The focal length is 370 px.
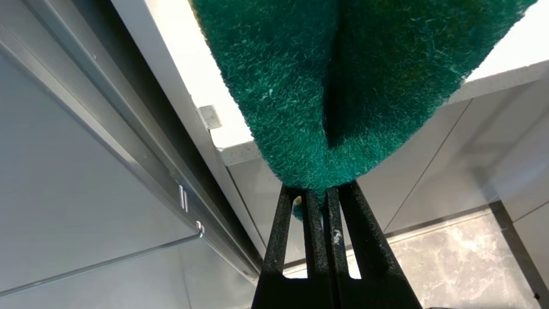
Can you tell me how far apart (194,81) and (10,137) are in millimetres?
178

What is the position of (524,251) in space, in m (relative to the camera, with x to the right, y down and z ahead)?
(0.692, 0.266, 0.982)

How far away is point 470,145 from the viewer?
0.625 metres

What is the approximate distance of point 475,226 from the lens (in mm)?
1103

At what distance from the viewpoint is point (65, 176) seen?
25.7cm

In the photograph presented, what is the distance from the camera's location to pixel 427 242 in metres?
1.093

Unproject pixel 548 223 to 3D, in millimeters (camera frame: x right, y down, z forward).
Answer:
(670, 168, 869)

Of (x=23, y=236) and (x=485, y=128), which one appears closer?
(x=23, y=236)

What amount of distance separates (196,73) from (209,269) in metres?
0.311

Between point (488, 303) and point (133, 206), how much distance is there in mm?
1037

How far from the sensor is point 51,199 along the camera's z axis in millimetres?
278

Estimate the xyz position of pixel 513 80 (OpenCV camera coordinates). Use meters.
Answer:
(0.270, -0.084, 0.415)

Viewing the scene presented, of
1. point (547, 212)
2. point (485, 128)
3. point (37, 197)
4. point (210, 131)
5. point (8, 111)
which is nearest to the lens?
point (8, 111)

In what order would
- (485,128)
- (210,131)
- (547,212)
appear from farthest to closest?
(547,212)
(485,128)
(210,131)

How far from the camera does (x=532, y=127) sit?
24.32 inches

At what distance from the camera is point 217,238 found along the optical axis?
0.482 metres

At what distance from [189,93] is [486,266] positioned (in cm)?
104.8

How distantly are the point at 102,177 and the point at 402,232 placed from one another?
978 mm

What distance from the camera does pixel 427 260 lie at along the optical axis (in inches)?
41.88

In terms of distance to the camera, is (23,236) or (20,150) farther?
(23,236)

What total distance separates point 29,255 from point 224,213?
249mm

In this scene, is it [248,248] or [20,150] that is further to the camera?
[248,248]

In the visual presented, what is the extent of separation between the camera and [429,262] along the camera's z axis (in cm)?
105.9
